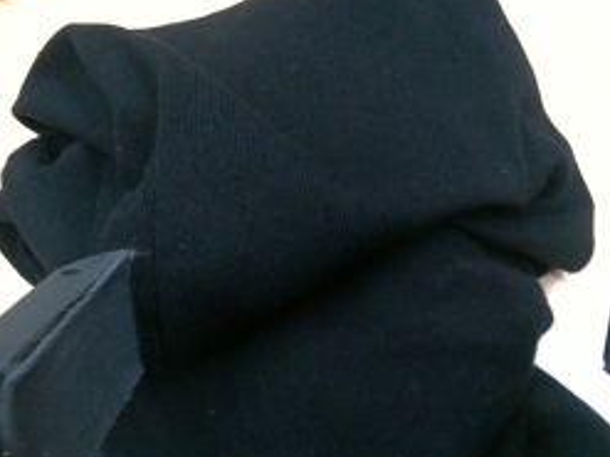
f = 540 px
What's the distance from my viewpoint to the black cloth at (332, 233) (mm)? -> 98 millimeters
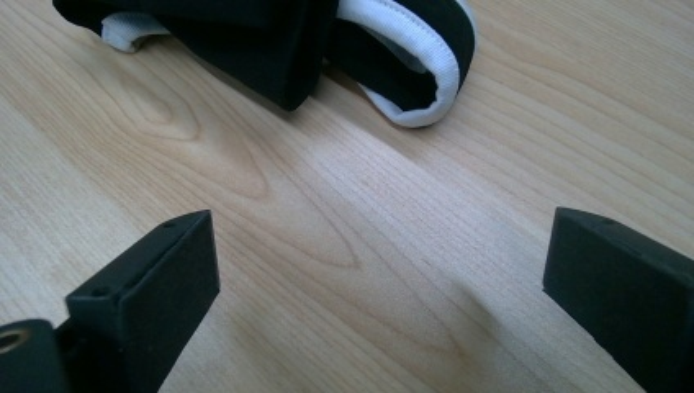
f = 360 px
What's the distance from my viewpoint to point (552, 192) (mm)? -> 132 millimeters
